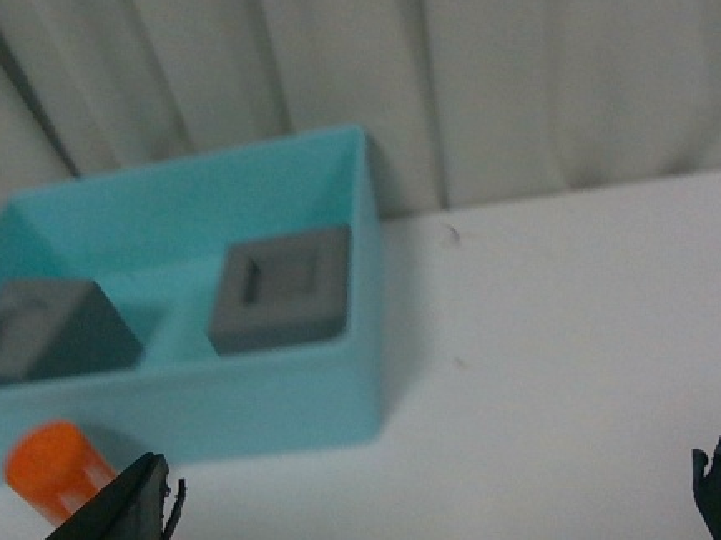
Is the square-recessed gray cube @ (42, 328) to the left of the robot's fingers? True or false? true
After a forward step of 10 inches, would the gripper's fingertips sit beyond the orange cylinder? True or false? true
To open up space between the gripper and the orange cylinder, which way should the gripper move sideways? right
In the frame, which way do you look from the square-recessed gray cube @ (42, 328) to find the orange cylinder: down or up? down
